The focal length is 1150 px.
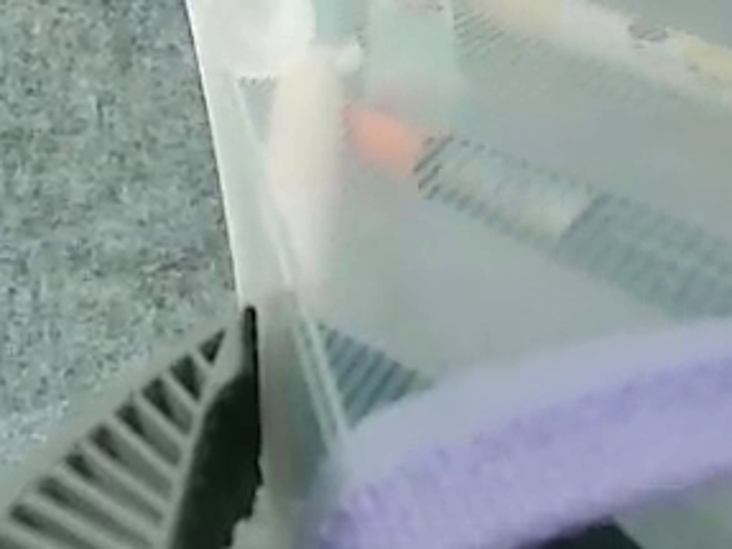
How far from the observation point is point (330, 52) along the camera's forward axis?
0.24 m

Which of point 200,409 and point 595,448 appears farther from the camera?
point 200,409

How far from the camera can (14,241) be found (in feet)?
0.87

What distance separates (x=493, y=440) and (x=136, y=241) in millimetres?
184

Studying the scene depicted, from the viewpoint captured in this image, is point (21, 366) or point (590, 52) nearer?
point (590, 52)

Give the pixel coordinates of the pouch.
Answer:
[689,248]

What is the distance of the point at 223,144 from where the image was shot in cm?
26.2

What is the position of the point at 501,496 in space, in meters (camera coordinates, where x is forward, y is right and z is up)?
(0.092, 0.011, -0.017)

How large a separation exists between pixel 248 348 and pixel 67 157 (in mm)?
143

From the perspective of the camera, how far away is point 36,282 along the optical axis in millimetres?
265

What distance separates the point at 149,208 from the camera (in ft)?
0.88

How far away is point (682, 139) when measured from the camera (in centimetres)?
23.2

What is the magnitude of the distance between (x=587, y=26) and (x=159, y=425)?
16.3 cm

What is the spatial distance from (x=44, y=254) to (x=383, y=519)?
19.0 cm

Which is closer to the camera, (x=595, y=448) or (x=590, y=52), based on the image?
(x=595, y=448)

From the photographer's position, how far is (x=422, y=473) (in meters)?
0.10

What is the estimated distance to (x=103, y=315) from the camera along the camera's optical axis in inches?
10.51

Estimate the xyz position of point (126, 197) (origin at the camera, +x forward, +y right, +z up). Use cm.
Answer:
(26.6, -5.6, 1.8)
